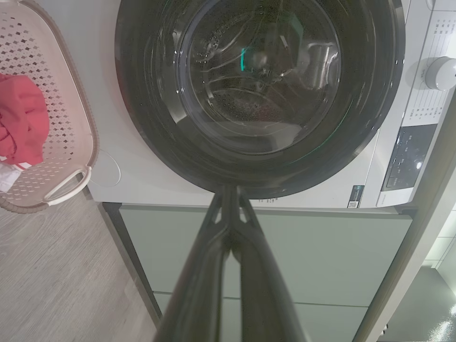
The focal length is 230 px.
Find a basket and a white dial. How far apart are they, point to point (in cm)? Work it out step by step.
Basket: at (4, 32), depth ≈ 37.1 cm
White dial: at (443, 74), depth ≈ 39.4 cm
Gap across the image ≈ 77.0 cm
Depth gap = 39.4 - 37.1 = 2.3 cm
Straight-line distance = √(gap across the image² + depth gap²) = √(77.0² + 2.3²) = 77.0 cm
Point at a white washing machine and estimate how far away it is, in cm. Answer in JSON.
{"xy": [363, 174], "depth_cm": 52.3}
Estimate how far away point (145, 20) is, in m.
0.385
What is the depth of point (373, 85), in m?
0.395
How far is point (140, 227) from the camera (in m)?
0.710
